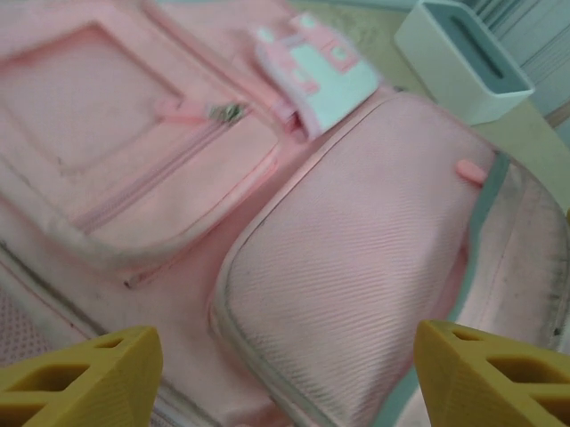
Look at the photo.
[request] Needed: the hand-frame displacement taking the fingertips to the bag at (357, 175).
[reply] right by 0.042 m / up by 0.003 m / forward by 0.119 m
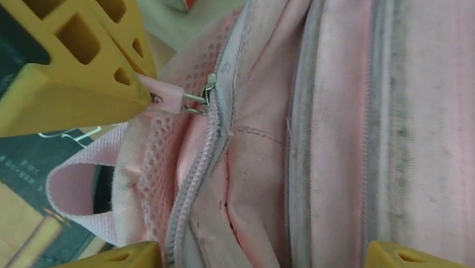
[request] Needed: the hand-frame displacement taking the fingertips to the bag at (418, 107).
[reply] right by 0.053 m / up by 0.031 m / forward by 0.038 m
